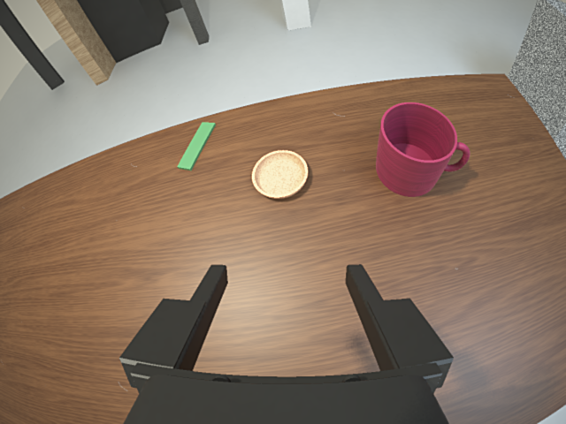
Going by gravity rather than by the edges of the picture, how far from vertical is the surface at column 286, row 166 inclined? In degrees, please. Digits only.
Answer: 90
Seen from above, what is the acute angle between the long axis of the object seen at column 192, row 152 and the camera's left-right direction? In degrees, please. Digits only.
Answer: 72
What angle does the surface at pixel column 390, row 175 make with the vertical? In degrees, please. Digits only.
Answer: 2
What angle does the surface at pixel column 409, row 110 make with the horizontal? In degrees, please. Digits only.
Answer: 90
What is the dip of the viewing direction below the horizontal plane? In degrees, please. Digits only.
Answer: 62
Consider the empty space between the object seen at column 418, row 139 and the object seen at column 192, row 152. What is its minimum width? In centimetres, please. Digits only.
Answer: 27.2
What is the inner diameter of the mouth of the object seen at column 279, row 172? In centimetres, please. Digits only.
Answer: 7.0
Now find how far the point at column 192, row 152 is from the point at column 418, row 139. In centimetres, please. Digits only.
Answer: 35.2
